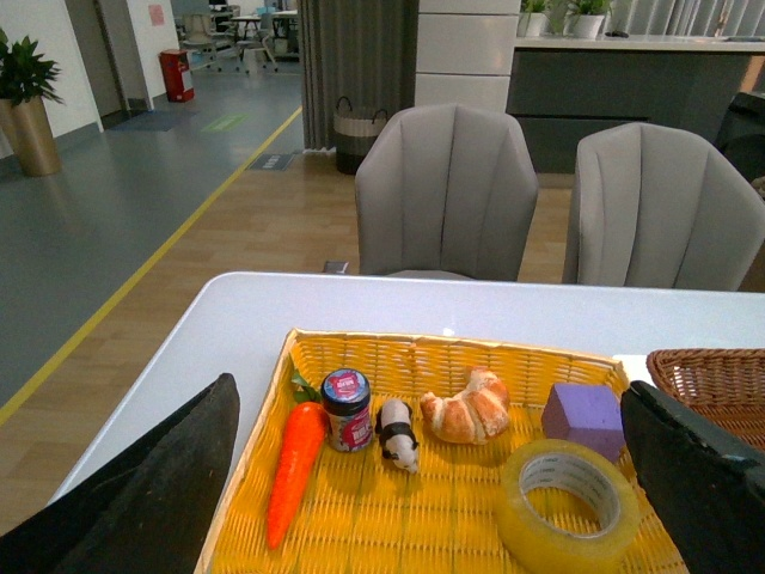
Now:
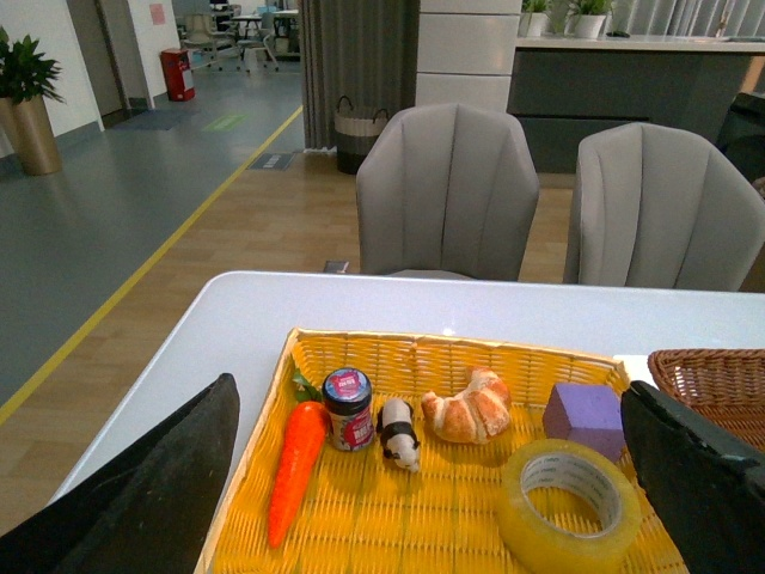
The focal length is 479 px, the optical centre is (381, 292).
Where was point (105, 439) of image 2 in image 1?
[105, 440]
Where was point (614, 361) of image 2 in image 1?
[613, 361]
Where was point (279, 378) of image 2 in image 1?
[277, 379]
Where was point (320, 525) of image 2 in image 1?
[319, 526]
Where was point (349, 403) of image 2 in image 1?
[348, 404]
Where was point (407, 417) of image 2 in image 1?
[405, 418]
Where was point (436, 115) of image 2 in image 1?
[435, 115]
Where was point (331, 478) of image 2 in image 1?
[330, 479]
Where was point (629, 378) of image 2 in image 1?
[628, 378]
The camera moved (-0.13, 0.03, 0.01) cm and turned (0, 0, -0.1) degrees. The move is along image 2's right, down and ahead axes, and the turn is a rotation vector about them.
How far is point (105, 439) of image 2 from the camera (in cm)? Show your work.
In image 1: (105, 440)
Lens distortion: small
Without the rotation = (105, 440) rotated by (0, 0, 0.1) degrees = (105, 440)
Shift in y = 440 − 439 = 1 px, too small to triangulate
Estimated depth ≈ 52.1 cm
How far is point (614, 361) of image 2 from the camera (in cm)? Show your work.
In image 1: (613, 361)
Lens distortion: small
Without the rotation = (613, 361) rotated by (0, 0, 0.1) degrees = (613, 361)
Shift in x = 613 − 614 = -1 px, too small to triangulate
Estimated depth ≈ 53.7 cm
